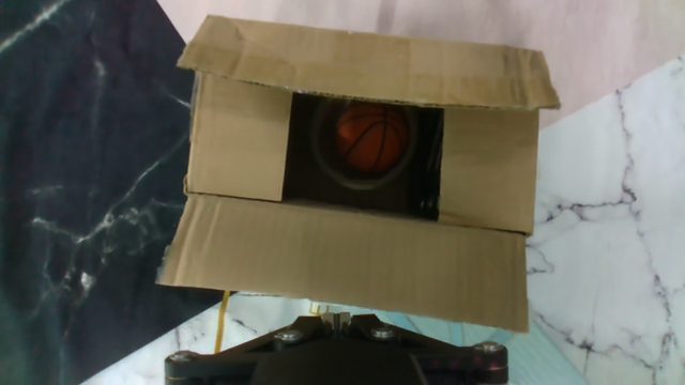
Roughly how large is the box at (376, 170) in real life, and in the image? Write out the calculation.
Actual size: about 21.2 cm
Endpoints: (190, 146), (534, 191)
Size in the image = sqrt((534 - 190)^2 + (191 - 146)^2) = 347 px
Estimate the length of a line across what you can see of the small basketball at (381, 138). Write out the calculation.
Actual size: about 5.7 cm
Endpoints: (336, 134), (408, 141)
Size in the image = sqrt((408 - 336)^2 + (141 - 134)^2) = 72 px
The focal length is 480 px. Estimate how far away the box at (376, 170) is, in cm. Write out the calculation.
Distance from the camera = focal length * actual size / size in the image = 480 * 21.2 / 347 = 29.3 cm
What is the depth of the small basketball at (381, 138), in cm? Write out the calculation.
Distance from the camera = focal length * actual size / size in the image = 480 * 5.7 / 72 = 38.0 cm
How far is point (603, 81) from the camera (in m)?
0.422
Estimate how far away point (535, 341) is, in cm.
42.3
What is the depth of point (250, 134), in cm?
29.2
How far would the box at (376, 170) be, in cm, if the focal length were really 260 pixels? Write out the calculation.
Distance from the camera = focal length * actual size / size in the image = 260 * 21.2 / 347 = 15.9 cm
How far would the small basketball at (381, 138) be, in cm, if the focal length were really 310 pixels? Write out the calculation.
Distance from the camera = focal length * actual size / size in the image = 310 * 5.7 / 72 = 24.5 cm
